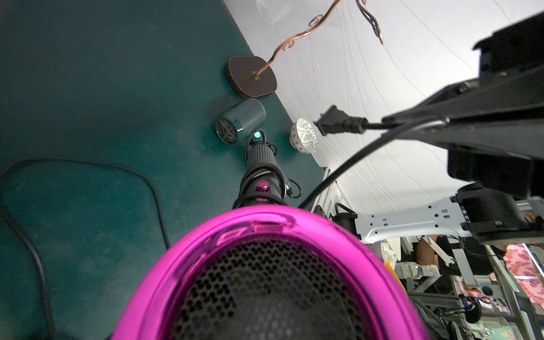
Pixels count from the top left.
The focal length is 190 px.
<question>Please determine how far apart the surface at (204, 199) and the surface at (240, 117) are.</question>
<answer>17.2 cm</answer>
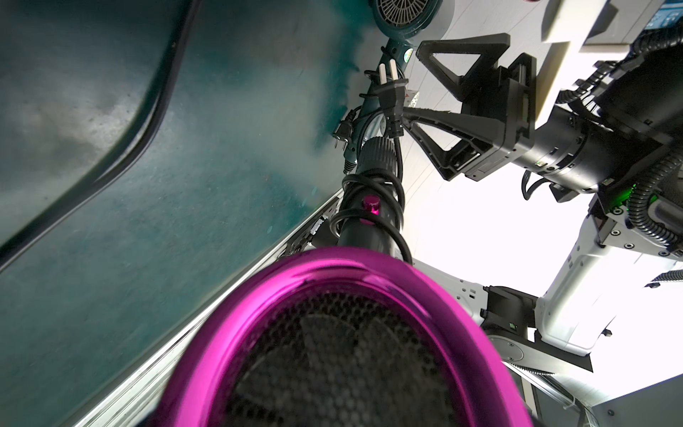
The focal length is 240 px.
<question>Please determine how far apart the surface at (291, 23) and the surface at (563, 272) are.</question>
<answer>39.1 cm</answer>
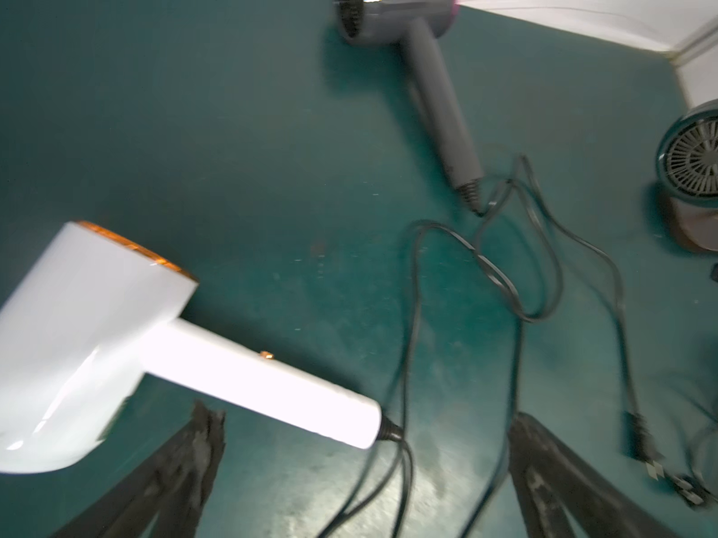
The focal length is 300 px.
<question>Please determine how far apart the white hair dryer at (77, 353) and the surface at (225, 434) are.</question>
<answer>11.3 cm</answer>
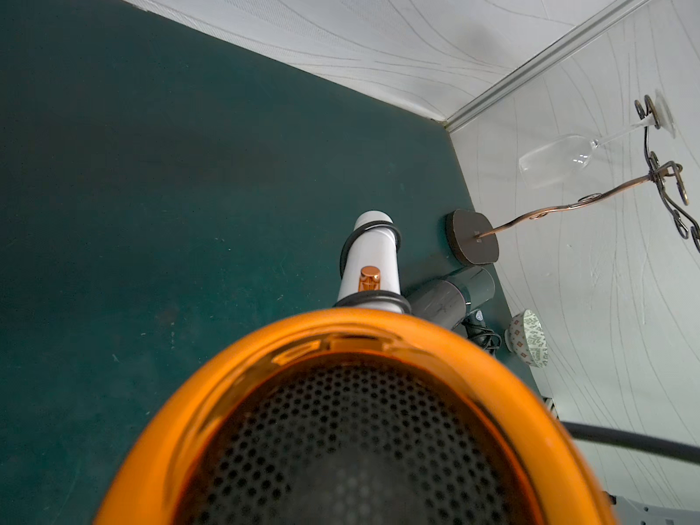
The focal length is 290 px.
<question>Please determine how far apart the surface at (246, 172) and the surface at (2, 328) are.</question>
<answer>22.5 cm</answer>
